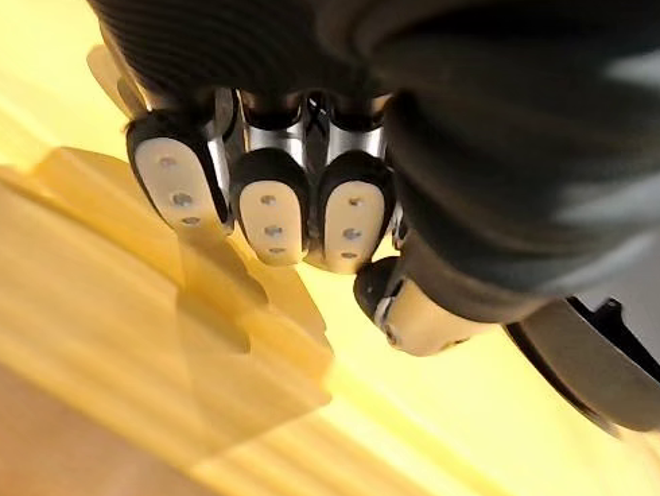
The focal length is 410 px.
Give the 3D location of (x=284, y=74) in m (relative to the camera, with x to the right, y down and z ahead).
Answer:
(-0.008, -0.032, 0.080)

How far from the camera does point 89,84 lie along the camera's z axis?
0.118m

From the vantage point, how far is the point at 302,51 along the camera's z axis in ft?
0.240

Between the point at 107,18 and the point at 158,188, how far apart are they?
40mm

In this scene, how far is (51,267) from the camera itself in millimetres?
92

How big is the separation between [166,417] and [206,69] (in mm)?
88

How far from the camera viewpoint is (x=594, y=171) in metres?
0.047

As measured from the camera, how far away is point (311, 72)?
0.260 ft

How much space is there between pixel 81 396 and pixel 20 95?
0.253ft

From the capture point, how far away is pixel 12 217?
88 millimetres

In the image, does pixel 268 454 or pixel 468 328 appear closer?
pixel 468 328

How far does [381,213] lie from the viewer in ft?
0.356

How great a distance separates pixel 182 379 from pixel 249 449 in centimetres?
2.9

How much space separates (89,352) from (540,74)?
0.361ft

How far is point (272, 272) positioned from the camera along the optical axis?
11.4 centimetres

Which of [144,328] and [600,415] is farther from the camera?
[600,415]

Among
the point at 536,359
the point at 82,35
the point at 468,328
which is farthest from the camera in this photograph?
the point at 536,359

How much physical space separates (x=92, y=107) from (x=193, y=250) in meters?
0.050

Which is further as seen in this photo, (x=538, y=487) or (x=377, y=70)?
(x=538, y=487)

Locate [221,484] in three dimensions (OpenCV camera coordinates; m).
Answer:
(-0.033, 0.073, 0.119)

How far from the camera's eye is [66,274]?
9.3 centimetres

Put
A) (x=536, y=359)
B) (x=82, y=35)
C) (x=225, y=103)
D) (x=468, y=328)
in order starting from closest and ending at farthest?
(x=468, y=328) < (x=225, y=103) < (x=82, y=35) < (x=536, y=359)

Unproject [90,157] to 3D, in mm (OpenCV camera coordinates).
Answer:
(-56, -21, 95)
